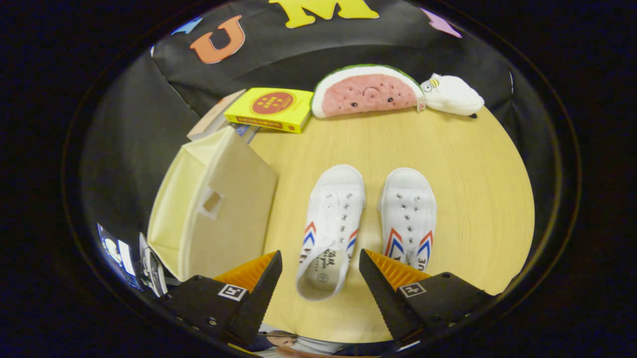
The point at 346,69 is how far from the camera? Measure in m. It's about 0.284 metres away.
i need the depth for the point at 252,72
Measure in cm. Approximately 49.0 centimetres.
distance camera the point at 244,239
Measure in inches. Roughly 9.1 inches.
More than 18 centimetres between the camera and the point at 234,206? yep
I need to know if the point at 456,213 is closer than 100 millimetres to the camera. nope
